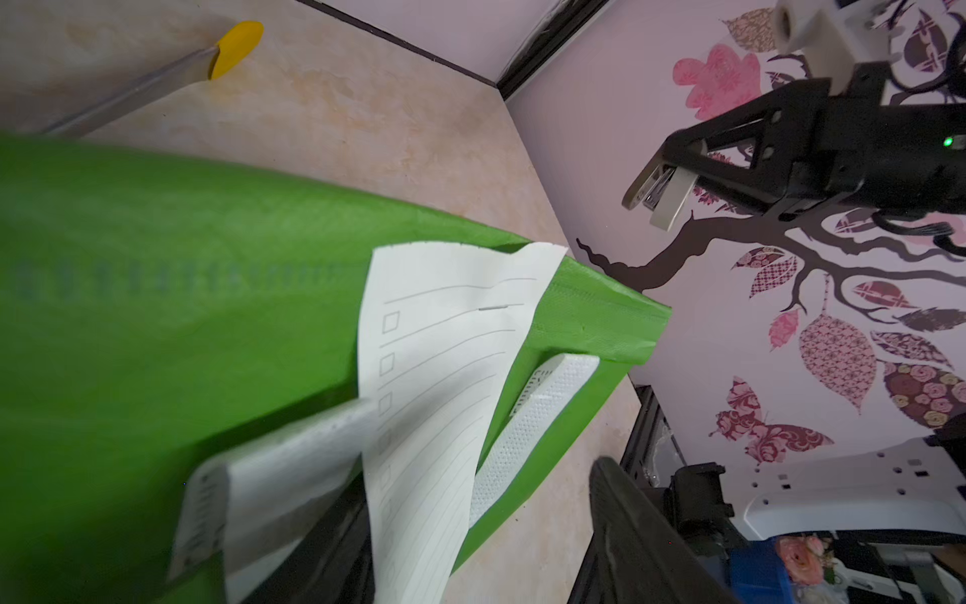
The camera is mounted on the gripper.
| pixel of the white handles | x=532, y=412 |
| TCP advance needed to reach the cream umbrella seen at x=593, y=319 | no cream umbrella in view |
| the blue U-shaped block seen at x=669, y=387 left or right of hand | not in this picture |
